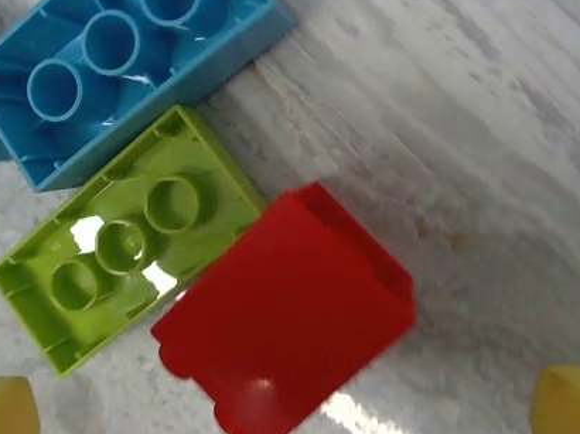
[request] Would a left-to-right scan of this photo reach the blue brick located at <167, 10> before the red lego located at <306, 300>?
Options: yes | no
[reply] yes
[request] Pulling a string tight with the red lego located at <306, 300> as the anchor and the blue brick located at <167, 10> as the far end, which way does it stretch in the image, left or right?
Options: right | left
[reply] left
